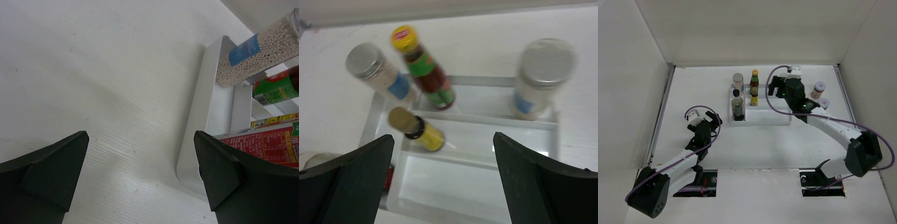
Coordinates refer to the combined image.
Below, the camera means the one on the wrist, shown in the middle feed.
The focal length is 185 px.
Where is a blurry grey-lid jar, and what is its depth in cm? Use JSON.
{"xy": [542, 79], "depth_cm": 20.0}
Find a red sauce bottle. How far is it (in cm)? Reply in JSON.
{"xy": [427, 72], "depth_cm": 26.2}
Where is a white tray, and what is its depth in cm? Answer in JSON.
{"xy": [486, 154], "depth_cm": 33.4}
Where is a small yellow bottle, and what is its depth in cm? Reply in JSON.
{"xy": [423, 133], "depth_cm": 26.4}
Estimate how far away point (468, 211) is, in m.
0.311
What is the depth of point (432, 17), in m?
0.486
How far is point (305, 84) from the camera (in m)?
0.520
